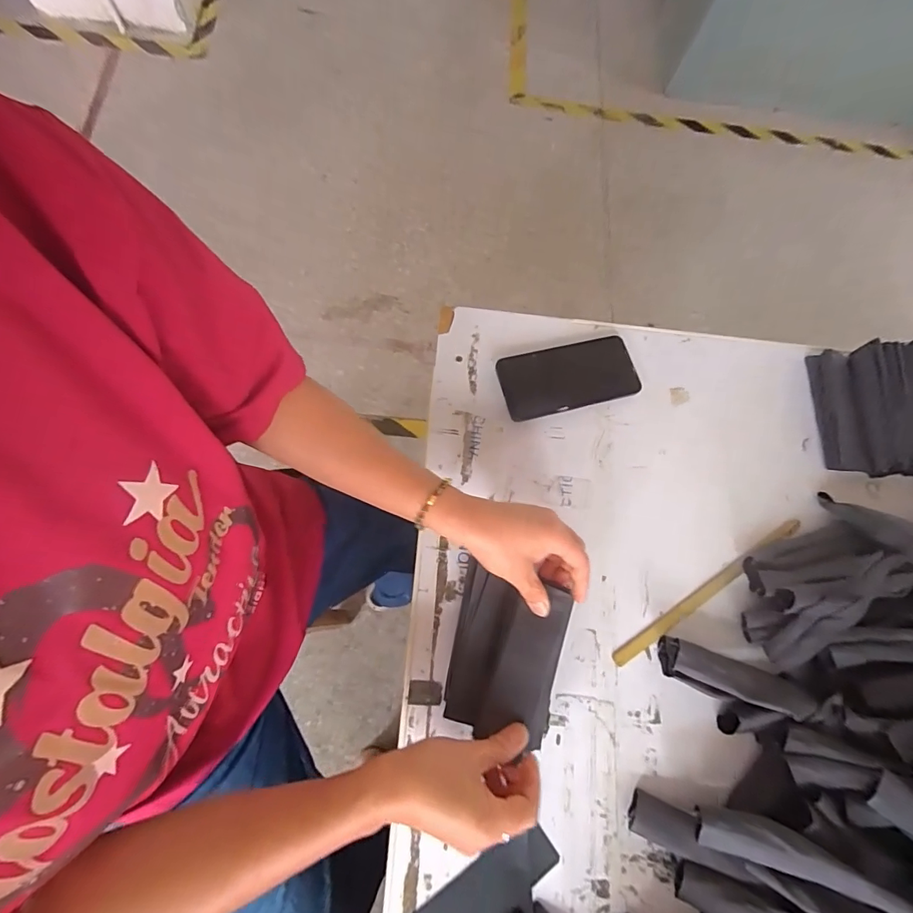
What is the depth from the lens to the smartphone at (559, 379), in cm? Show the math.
Edge pixels: (502, 392), (632, 362)
Real size parallel to the image plane ≈ 15.9 cm
Apparent size = sqrt((632 - 502)^2 + (392 - 362)^2) = 133 px
Focal length ≈ 460 px
Depth = focal length * real size / apparent size = 460 * 15.9 / 133 = 55.0 cm
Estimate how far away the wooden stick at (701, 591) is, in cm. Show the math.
Edge pixels: (614, 663), (799, 521)
Real size parallel to the image plane ≈ 25.2 cm
Apparent size = sqrt((799 - 614)^2 + (663 - 521)^2) = 233 px
Depth = focal length * real size / apparent size = 460 * 25.2 / 233 = 49.8 cm
